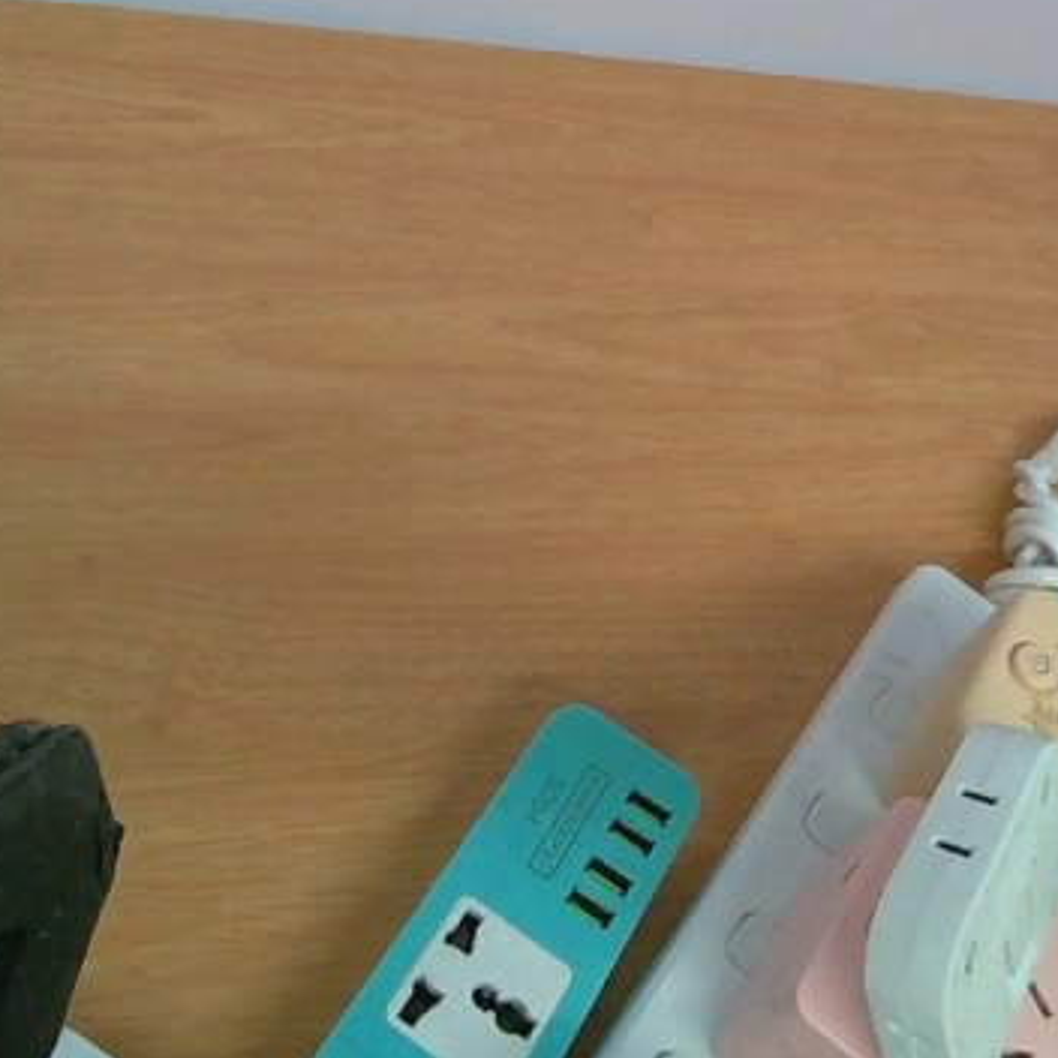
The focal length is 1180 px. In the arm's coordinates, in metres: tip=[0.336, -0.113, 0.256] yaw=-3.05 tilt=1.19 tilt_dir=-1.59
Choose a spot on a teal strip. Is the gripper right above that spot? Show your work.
Teal strip: pixel (497, 963)
Where the gripper would land: below the image
Gap right in the image ≈ 0.021 m
Gap up in the image ≈ 0.043 m
Image right, in the arm's axes = (cos(yaw), sin(yaw)) = (cos(-3.05), sin(-3.05)) = (-0.996, -0.091)
Image up, in the arm's axes = (-sin(yaw), cos(yaw)) = (0.091, -0.996)
Move = gap right * image right + gap up * image up = 0.021 * (-0.996, -0.091) + 0.043 * (0.091, -0.996) = (-0.017, -0.045) m
Target = tip + move = (0.336, -0.113) + (-0.017, -0.045) = (0.319, -0.158) m
Length of the move = sqrt((-0.017)^2 + (-0.045)^2) = 0.048 m
Lined up (within 0.02 m)? 0.048 >= 0.02, so no
